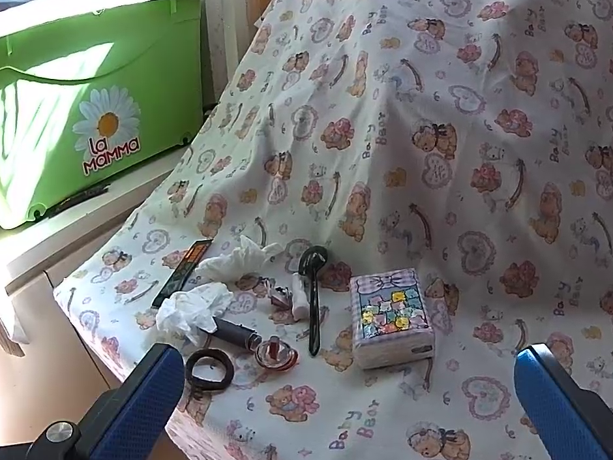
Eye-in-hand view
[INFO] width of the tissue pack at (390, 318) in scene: 5.1 centimetres
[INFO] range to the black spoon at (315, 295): 32.1 centimetres
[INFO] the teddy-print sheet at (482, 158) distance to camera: 30.5 centimetres
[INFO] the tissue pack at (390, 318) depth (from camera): 26.5 centimetres
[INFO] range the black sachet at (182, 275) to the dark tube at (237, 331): 10.4 centimetres
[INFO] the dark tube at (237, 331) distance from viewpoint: 28.3 centimetres
